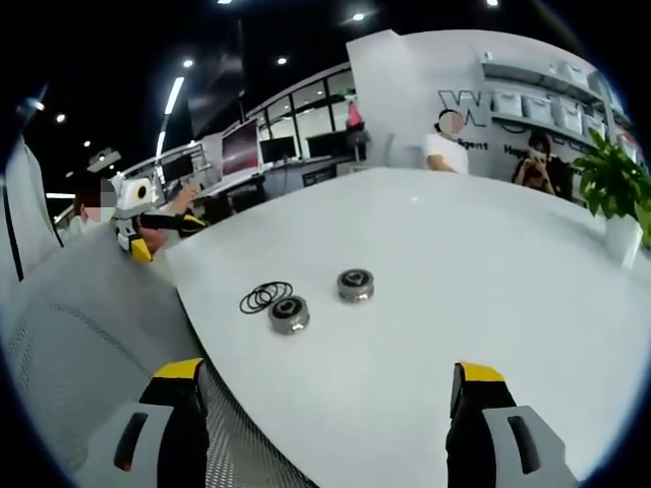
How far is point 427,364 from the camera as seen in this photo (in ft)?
0.48

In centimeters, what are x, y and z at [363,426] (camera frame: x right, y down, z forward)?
(2.4, 11.6, 11.4)

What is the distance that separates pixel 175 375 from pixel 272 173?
2428 millimetres

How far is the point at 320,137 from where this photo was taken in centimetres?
289.9

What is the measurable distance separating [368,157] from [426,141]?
1.19 m

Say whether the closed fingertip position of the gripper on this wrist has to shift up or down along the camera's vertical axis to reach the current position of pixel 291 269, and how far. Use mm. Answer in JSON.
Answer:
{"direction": "up", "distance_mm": 45}

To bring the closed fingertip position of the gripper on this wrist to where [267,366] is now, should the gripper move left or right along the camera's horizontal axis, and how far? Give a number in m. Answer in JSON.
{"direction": "left", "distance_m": 0.059}

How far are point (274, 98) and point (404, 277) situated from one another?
420.8 cm

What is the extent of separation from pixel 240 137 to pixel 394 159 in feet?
5.16

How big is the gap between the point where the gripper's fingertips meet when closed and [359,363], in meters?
0.05

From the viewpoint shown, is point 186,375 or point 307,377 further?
point 307,377

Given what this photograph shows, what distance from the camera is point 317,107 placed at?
294.1 cm

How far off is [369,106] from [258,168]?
197.4 cm

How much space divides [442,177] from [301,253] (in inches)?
30.70

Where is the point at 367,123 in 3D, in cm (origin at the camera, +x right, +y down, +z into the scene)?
(45.0, -154.1, 207.5)

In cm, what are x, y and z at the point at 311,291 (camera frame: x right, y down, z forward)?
(-2.0, 4.0, 25.9)

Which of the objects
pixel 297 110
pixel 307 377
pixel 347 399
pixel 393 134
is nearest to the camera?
pixel 347 399

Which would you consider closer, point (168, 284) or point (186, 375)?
point (186, 375)

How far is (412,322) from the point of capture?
0.19 meters

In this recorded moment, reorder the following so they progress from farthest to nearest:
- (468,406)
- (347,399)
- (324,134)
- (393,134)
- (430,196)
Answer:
(324,134) > (393,134) > (430,196) > (347,399) > (468,406)

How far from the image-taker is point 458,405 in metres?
0.06

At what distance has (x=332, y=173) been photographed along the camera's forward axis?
7.251 feet

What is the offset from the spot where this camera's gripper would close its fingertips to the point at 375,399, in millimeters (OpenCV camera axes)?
(31, 42, 6)

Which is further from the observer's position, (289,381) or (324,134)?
(324,134)

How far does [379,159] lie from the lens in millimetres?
2228

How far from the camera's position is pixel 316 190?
77.4cm

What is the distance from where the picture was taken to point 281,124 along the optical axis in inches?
139.24
